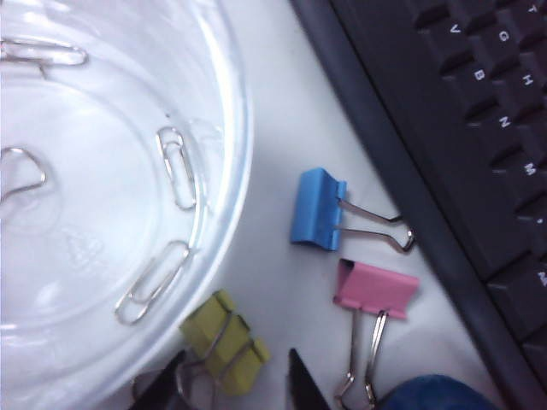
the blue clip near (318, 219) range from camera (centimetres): 13
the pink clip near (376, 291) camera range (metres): 0.13
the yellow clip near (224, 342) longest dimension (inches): 1
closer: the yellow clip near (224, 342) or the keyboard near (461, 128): yellow clip
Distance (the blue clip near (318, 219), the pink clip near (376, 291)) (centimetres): 3
